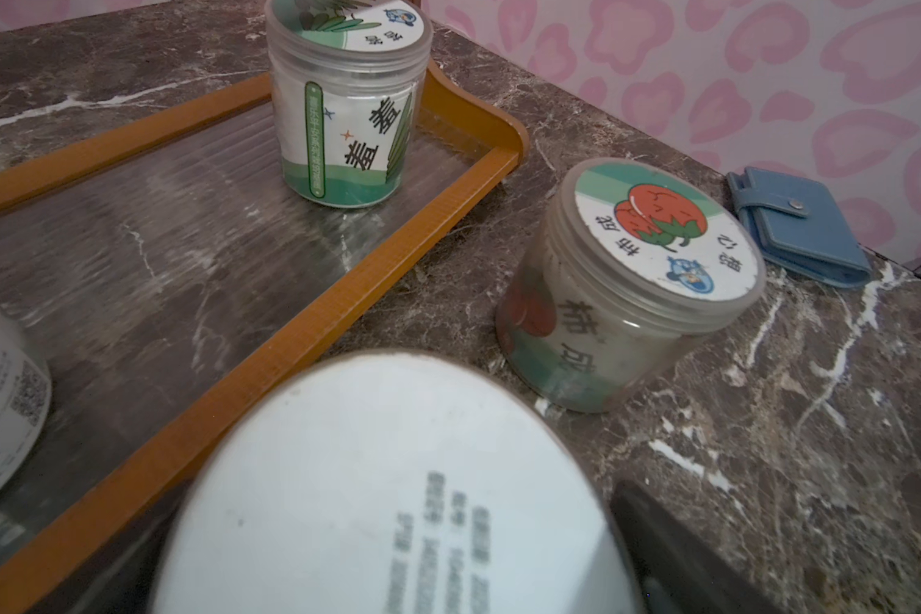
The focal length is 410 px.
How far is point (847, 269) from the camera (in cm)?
29.8
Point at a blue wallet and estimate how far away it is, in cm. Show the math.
Location: (798, 233)
Endpoints: (758, 168), (841, 287)
Apparent size = √((841 − 758)² + (287 − 168)²) = 145 px
True size ≈ 11.1 cm
Distance from the camera = focal length × true size / apparent size = 410 × 11.1 / 145 = 31.4 cm
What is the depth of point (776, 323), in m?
0.270
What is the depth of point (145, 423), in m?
0.169
